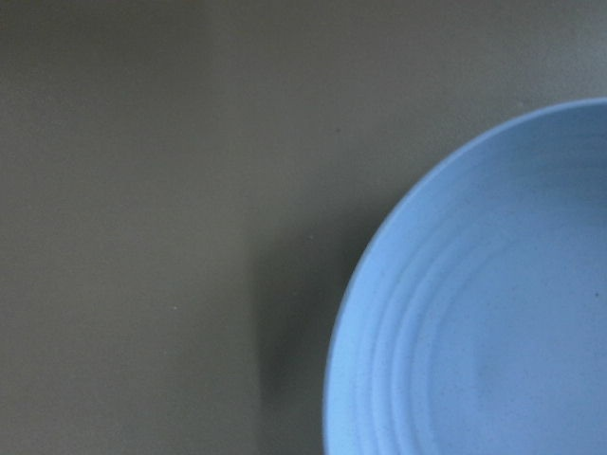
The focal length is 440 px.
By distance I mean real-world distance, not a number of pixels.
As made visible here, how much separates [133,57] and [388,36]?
0.110 m

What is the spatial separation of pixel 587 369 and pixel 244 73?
19.1cm

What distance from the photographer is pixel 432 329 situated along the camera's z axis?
0.596ft

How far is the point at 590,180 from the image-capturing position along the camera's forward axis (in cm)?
18.6

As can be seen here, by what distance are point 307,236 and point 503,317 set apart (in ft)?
0.289

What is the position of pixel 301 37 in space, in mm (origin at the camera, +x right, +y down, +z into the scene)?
(-1, -83, 191)

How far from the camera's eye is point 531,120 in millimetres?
166

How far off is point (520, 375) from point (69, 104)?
8.63 inches

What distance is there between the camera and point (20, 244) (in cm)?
18.1

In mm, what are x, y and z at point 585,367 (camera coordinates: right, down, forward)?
(118, 57, 183)

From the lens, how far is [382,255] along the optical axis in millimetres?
164

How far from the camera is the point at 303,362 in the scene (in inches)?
7.19

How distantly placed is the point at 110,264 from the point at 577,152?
0.647 feet

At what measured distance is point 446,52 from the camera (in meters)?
0.193

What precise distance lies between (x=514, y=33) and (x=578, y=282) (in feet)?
0.366

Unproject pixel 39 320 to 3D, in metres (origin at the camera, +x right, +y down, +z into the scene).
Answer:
(-0.108, 0.037, 0.179)

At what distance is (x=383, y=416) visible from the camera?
0.175 metres

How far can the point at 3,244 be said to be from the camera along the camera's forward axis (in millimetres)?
180
